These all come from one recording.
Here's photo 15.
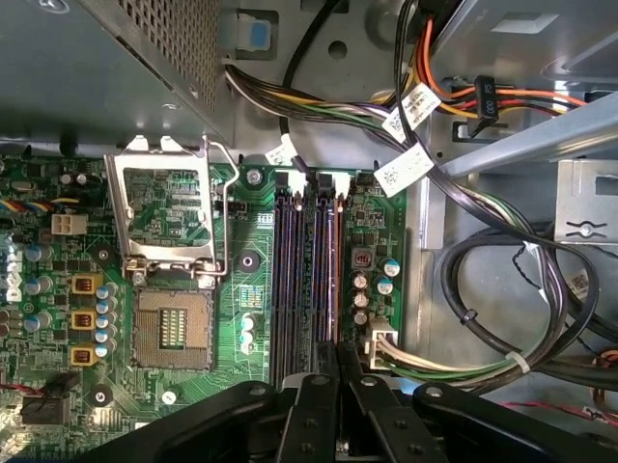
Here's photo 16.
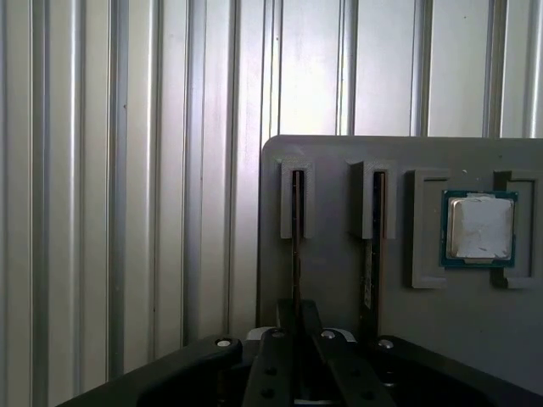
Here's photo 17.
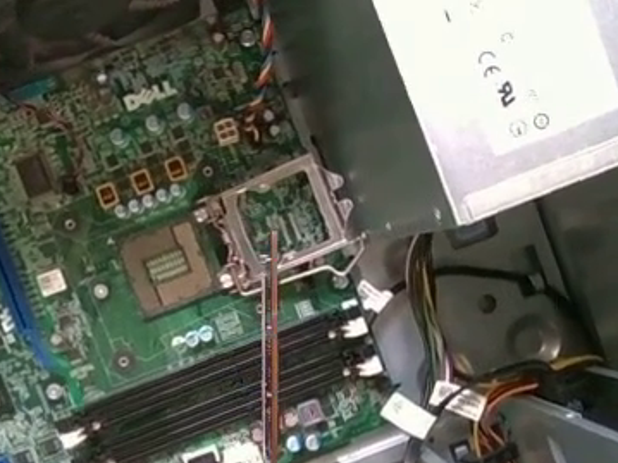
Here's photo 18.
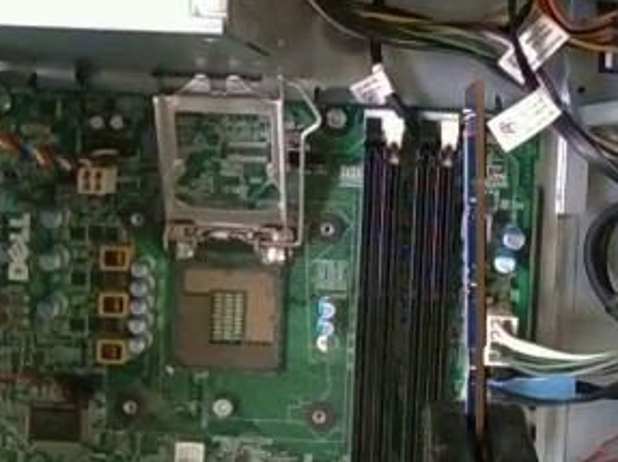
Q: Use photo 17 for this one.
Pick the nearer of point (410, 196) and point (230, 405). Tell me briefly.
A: Point (410, 196), by the look of it.
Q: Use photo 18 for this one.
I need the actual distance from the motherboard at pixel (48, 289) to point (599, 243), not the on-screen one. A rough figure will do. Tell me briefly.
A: Around 22 cm.
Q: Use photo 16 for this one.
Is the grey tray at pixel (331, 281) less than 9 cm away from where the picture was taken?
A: no
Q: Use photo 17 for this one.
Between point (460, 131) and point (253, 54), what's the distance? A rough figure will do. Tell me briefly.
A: Close to 17 cm.
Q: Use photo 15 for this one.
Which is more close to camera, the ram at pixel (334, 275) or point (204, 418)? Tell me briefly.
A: Point (204, 418), it seems.
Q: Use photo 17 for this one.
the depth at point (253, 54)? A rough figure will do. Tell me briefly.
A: Somewhere near 35 cm.
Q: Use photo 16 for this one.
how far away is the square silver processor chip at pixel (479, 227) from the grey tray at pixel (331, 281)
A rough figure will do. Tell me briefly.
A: 8 cm
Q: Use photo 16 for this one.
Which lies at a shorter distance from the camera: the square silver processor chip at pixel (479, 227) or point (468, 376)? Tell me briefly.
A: Point (468, 376), I think.
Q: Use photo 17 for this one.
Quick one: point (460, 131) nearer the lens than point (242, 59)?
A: yes
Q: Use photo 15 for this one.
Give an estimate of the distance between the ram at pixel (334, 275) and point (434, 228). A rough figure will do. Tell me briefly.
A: ~6 cm
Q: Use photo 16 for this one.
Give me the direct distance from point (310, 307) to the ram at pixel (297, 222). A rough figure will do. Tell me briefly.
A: Around 4 cm.
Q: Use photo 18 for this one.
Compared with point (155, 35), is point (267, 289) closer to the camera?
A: no
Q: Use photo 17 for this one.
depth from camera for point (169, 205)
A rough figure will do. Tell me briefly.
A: 34 cm from the camera.
